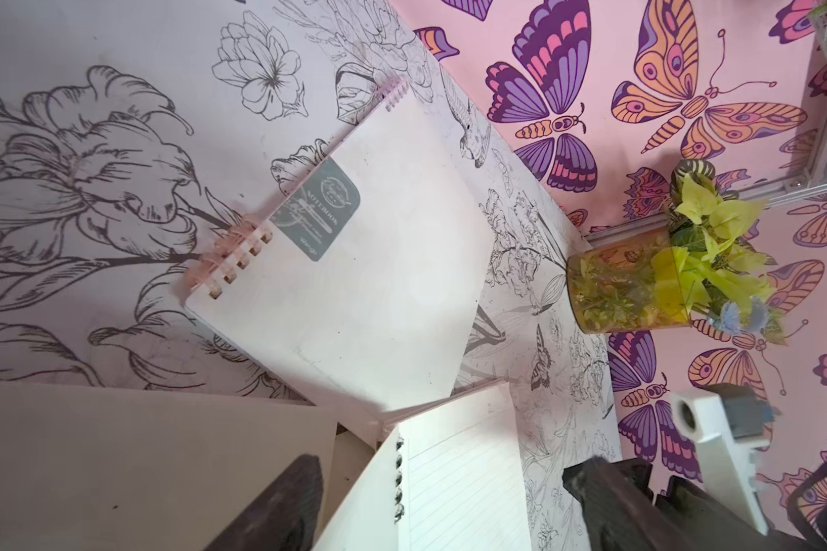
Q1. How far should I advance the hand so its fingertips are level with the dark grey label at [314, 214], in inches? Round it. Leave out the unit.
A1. 6

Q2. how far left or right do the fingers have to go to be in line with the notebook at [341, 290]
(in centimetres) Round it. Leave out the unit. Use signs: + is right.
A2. -7

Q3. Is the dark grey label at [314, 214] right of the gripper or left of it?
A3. left

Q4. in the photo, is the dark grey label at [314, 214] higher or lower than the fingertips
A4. higher

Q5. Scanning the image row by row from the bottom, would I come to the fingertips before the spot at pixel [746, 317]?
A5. yes

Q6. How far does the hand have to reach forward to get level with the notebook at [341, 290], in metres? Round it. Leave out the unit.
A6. 0.12

